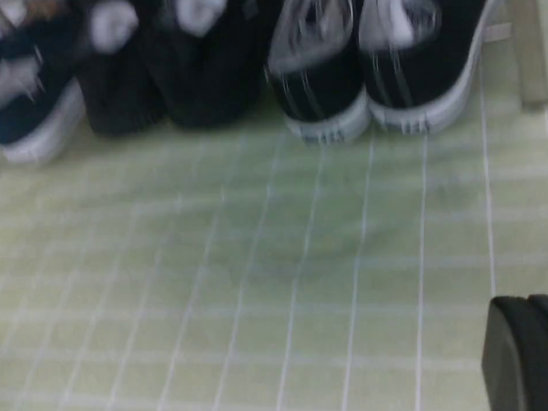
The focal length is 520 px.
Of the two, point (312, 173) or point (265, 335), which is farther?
point (312, 173)

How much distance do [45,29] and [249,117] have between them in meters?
0.216

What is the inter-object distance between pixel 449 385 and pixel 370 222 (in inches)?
5.64

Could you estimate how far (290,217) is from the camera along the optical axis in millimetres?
461

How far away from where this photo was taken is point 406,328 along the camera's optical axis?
35.6 cm

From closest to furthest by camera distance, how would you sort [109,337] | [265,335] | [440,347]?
1. [440,347]
2. [265,335]
3. [109,337]

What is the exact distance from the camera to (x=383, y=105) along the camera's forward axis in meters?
0.370

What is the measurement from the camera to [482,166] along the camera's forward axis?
0.410 metres

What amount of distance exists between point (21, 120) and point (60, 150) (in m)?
0.158

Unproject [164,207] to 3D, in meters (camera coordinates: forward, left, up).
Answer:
(0.535, 0.109, -0.002)

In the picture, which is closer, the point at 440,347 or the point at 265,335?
the point at 440,347

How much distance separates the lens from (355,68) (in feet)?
1.234

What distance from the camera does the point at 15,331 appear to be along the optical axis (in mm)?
515

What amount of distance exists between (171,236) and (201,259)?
5.1 cm

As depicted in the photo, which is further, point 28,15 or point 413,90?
point 28,15

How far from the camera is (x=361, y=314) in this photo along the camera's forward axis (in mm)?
377

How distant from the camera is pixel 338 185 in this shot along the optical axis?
0.460 metres

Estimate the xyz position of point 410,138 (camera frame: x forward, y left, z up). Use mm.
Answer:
(460, -121, 59)

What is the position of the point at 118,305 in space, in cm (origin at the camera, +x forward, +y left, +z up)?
(48.1, 14.0, -9.0)

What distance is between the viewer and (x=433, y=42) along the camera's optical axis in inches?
13.33

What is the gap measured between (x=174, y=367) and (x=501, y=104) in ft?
1.137

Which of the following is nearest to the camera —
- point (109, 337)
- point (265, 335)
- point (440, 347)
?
point (440, 347)

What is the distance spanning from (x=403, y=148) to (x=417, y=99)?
0.103m
